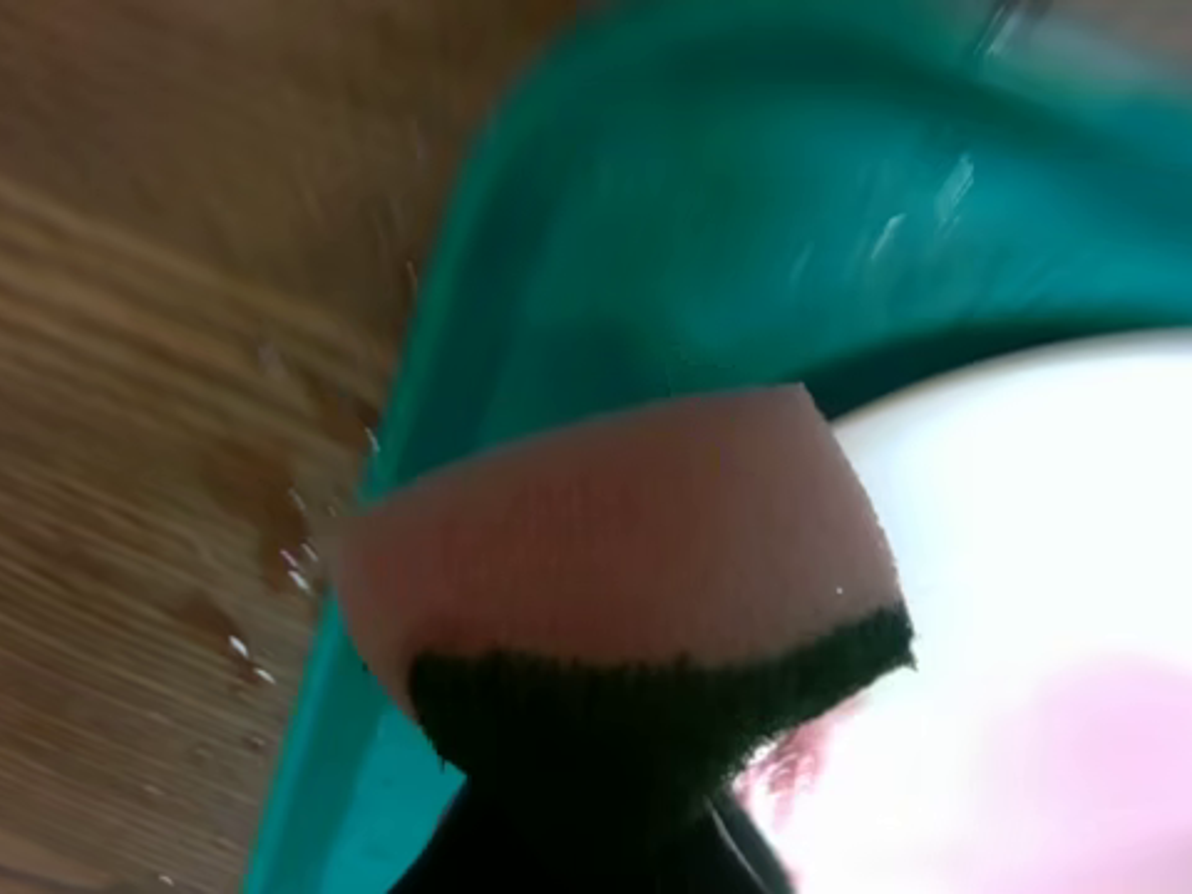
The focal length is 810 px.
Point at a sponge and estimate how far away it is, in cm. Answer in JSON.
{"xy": [622, 597], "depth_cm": 6.6}
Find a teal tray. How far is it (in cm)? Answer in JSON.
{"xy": [838, 194], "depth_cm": 12.2}
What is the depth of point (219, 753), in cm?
17.9
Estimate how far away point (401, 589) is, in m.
0.070
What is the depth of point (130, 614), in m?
0.170
